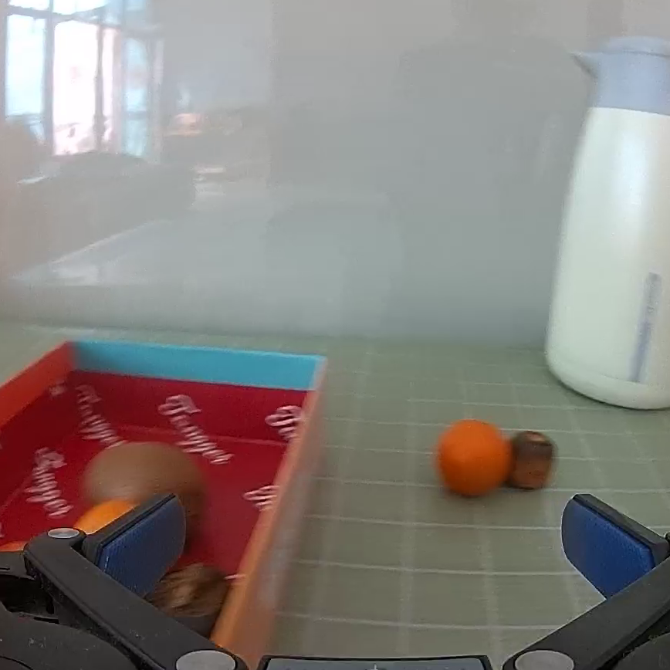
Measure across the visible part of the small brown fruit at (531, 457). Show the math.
Real size ≈ 3.1 cm
Endpoints: (529, 490), (534, 431)
Size in pixels = sqrt((534 - 529)^2 + (490 - 431)^2) = 59 px
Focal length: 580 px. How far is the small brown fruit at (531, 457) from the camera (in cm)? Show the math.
Depth = focal length * real size / size in pixels = 580 * 3.1 / 59 = 30.5 cm
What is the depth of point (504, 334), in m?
0.511
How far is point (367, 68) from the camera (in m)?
0.440
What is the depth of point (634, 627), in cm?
6.7
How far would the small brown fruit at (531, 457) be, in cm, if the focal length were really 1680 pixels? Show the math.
Depth = focal length * real size / size in pixels = 1680 * 3.1 / 59 = 88.3 cm
